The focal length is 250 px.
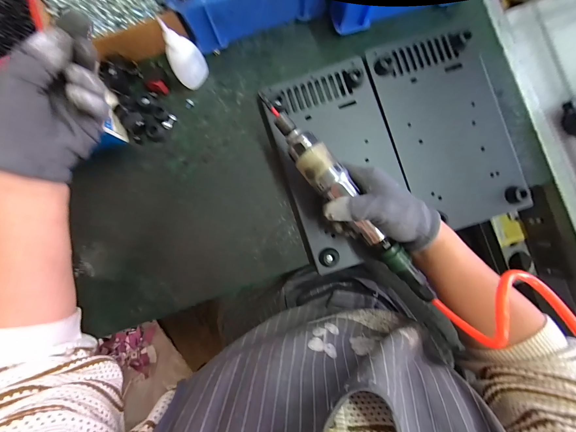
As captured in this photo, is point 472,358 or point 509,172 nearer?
point 472,358

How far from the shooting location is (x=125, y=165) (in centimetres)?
34.8

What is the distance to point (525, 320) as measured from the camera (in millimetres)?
245

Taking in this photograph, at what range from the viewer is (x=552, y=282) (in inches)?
15.56

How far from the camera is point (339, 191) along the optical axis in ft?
0.866

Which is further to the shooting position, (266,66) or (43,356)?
(266,66)

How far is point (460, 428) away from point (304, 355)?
12.9 cm

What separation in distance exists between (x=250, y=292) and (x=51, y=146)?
35.2 centimetres

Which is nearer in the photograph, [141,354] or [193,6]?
[193,6]

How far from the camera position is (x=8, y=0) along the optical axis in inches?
11.75

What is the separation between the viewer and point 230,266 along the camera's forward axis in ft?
1.139

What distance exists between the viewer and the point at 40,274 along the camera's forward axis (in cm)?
22.8

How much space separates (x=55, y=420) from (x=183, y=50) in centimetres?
37.9

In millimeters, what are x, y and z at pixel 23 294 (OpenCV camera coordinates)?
(-242, 72, 225)

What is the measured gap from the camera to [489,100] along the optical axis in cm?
33.3

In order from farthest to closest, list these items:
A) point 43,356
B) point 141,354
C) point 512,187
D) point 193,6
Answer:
point 141,354 → point 512,187 → point 193,6 → point 43,356

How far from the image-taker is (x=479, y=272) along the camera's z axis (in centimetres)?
26.4

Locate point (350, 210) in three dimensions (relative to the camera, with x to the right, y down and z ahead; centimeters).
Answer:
(6.1, -0.6, 23.9)

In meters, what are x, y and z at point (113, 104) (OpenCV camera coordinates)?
(-0.234, -0.150, 0.329)

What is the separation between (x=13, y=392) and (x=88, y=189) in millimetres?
237

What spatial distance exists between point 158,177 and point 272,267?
20.8cm

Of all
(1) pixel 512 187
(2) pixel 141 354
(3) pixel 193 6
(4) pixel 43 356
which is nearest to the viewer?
(4) pixel 43 356

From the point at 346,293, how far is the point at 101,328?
1.149 ft
